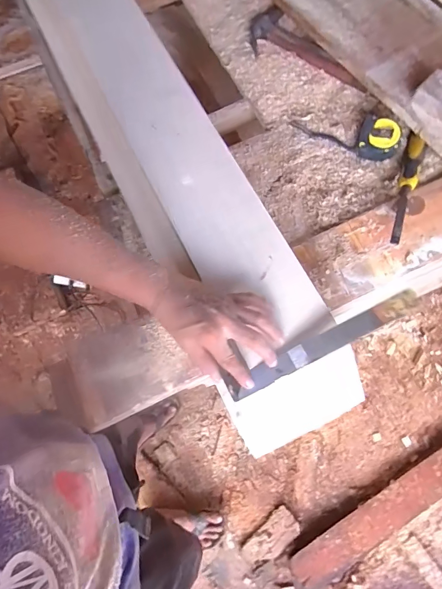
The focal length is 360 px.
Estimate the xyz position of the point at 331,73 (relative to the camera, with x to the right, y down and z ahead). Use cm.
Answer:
(21.2, -42.4, 68.6)

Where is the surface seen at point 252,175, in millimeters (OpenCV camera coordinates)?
(55, -209, 630)

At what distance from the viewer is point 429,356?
1.287 m

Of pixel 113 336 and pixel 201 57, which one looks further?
pixel 201 57

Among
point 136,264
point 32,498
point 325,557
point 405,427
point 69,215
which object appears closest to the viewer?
point 32,498

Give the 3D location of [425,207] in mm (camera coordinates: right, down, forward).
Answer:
(328, -140, 572)

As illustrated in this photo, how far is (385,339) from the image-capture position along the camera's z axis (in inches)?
51.15

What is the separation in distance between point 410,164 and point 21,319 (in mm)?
1305

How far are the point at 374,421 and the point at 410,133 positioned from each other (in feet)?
3.150

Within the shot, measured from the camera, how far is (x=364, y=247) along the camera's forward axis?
55.4 cm

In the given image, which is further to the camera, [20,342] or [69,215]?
[20,342]

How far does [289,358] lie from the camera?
0.431m

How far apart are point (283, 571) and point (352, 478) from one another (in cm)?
35.0

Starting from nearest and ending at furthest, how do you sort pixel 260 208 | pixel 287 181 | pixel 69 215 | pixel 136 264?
pixel 69 215 < pixel 136 264 < pixel 260 208 < pixel 287 181

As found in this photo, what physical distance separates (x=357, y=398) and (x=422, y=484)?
889 millimetres

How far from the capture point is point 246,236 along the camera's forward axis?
0.500 meters

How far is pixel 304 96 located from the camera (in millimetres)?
685

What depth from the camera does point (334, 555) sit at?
105.7 centimetres

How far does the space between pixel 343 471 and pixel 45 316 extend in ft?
3.849

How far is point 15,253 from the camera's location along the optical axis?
33.1 centimetres

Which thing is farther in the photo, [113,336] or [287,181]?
[287,181]

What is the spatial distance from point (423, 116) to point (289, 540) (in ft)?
3.876

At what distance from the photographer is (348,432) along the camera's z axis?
121.8 cm
